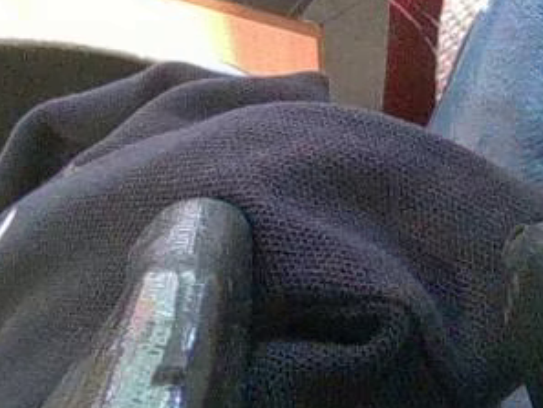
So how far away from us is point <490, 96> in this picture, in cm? about 36 cm
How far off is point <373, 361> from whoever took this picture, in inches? about 4 in
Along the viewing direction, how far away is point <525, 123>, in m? about 0.34 m
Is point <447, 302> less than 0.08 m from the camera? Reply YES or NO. NO
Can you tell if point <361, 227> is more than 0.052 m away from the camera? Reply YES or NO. YES
